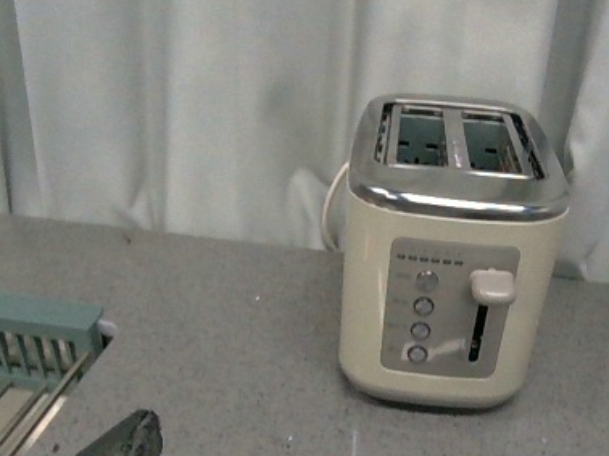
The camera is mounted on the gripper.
1. Which side of the image, right or left, is nearer to the cream toaster?
[A] left [B] right
B
2. With the camera held level facing south, which way from centre lies the cream toaster, east or west?
[A] west [B] east
A
